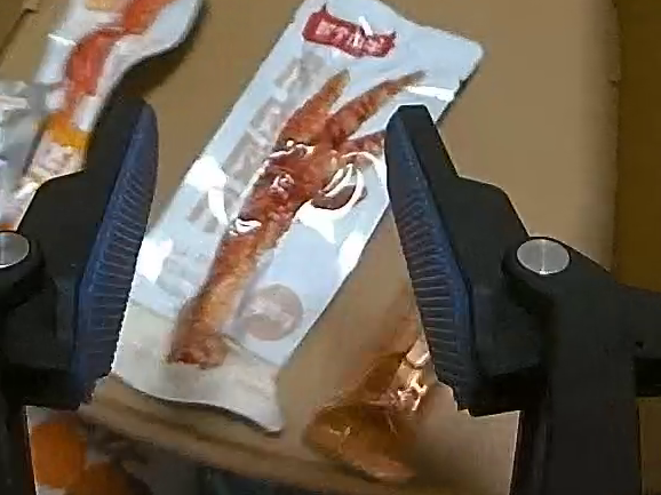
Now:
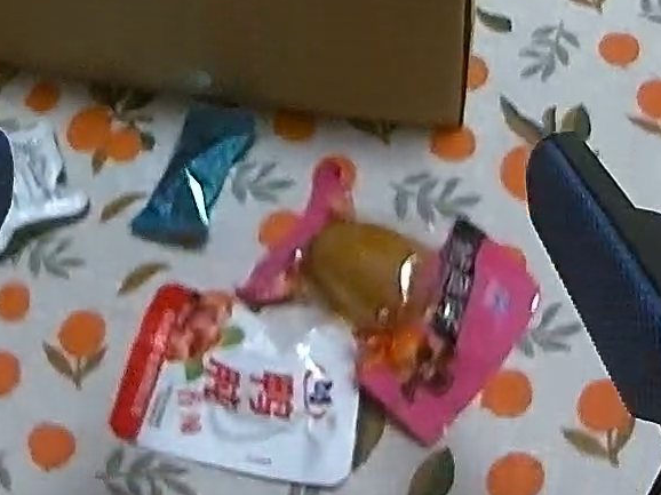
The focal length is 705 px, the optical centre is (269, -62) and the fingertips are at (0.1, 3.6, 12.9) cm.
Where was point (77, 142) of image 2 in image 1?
[40, 472]
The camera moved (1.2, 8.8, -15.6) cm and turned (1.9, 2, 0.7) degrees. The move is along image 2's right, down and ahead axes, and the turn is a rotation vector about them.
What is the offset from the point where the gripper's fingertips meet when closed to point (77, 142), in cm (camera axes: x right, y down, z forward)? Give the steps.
Match in image 1: (40, 472)
Lens distortion: too large to triangulate
Depth ≈ 32.5 cm
Right of the camera ≈ -9.4 cm
Down from the camera ≈ 9.9 cm
From the fingertips = (right, down, depth) - fingertips = (-9.4, 9.9, 32.5) - (0.1, 3.6, 12.9) = (-9.5, 6.3, 19.6) cm
Between the fingers? no
